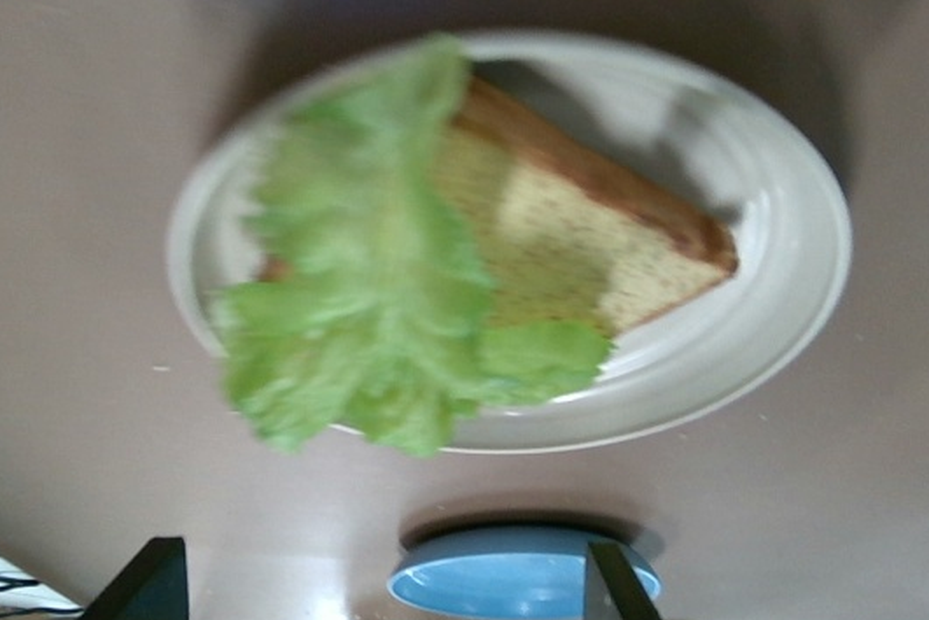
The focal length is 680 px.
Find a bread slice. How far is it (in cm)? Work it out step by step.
Location: (583, 240)
Opposite edges: (516, 323), (612, 162)
Apparent span = √((612 − 516)² + (323 − 162)²) = 187 px
Real span ≈ 5.3 cm
Depth = focal length × real span ÷ apparent span = 680 × 5.3 ÷ 187 = 19.3 cm
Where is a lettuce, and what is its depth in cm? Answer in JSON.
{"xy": [370, 340], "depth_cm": 19.8}
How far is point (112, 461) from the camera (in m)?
0.398
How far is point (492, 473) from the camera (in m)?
0.388
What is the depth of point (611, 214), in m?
0.178
